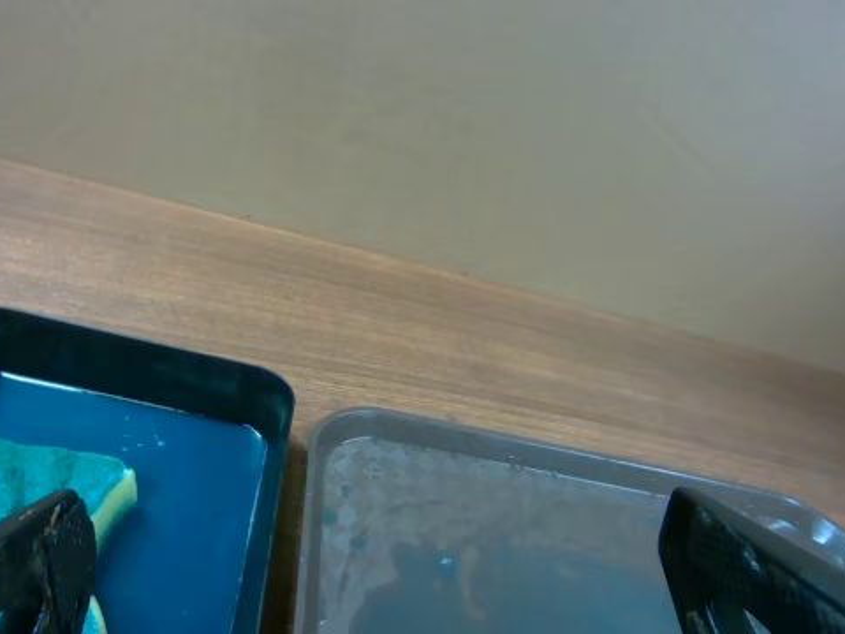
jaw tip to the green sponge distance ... 21 centimeters
